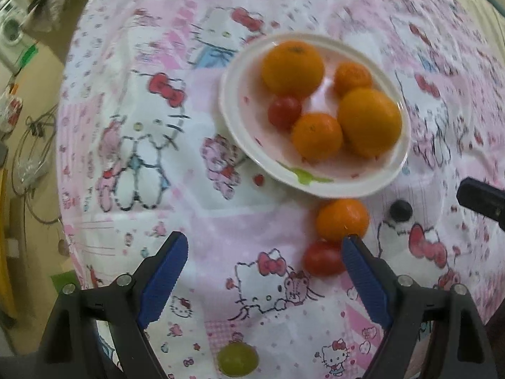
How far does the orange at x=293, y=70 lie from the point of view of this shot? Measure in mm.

174 millimeters

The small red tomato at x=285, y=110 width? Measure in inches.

1.1 inches

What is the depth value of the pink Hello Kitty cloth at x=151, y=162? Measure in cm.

16.0 centimeters

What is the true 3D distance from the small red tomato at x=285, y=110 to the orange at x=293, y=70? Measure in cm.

3.7 centimeters

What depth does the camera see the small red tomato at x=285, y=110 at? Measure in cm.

18.4 centimeters

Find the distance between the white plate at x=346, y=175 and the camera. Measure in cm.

18.6 centimeters

